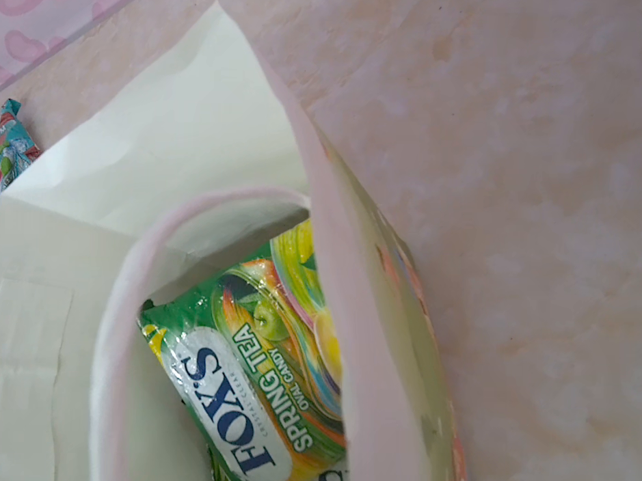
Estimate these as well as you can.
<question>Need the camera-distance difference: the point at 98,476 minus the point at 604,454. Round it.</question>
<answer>About -23 centimeters.</answer>
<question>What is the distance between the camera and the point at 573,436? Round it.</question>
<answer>It's 32 centimeters away.</answer>
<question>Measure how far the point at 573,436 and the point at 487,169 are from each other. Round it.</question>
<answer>Approximately 17 centimeters.</answer>
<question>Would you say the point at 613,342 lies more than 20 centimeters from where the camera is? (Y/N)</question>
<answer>Y.</answer>
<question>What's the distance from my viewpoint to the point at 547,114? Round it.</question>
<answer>The depth is 37 centimeters.</answer>
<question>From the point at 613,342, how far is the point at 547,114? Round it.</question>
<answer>It comes to 15 centimeters.</answer>
